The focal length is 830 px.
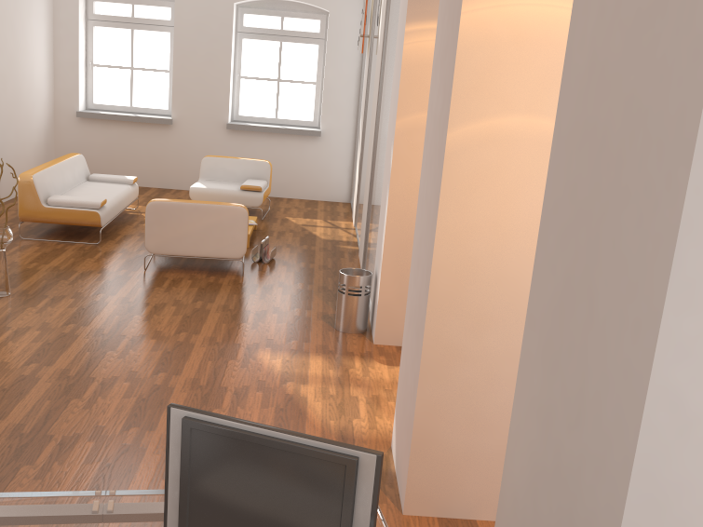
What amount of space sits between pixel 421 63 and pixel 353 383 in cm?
217

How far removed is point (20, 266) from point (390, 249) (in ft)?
11.4

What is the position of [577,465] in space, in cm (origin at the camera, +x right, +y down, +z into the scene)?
(41, 36, 149)

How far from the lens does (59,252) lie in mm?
7813

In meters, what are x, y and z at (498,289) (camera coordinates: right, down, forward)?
(0.62, 0.11, 3.50)

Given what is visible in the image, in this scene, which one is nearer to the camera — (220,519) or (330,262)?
(220,519)

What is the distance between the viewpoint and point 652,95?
4.27 ft

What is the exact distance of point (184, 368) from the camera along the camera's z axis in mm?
5245

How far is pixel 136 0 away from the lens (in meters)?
11.6

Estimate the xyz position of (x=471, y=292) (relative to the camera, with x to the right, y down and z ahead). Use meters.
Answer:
(0.51, 0.12, 3.50)

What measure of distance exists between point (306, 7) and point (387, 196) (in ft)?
22.1

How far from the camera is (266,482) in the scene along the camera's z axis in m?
1.84

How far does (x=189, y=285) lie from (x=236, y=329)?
1206mm

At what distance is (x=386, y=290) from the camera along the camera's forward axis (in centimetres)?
593

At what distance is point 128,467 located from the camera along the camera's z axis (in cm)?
393

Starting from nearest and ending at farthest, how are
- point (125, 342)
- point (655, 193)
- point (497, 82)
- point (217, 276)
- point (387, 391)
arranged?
point (655, 193) < point (497, 82) < point (387, 391) < point (125, 342) < point (217, 276)

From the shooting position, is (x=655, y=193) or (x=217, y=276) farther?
(x=217, y=276)

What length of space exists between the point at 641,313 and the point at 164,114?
11.4 meters

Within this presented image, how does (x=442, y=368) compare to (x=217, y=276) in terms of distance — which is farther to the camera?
(x=217, y=276)

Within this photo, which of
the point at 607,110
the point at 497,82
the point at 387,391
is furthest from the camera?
the point at 387,391

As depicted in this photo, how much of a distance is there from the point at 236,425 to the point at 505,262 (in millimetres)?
1900

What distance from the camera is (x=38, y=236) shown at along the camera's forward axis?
329 inches

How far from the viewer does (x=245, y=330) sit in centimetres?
608
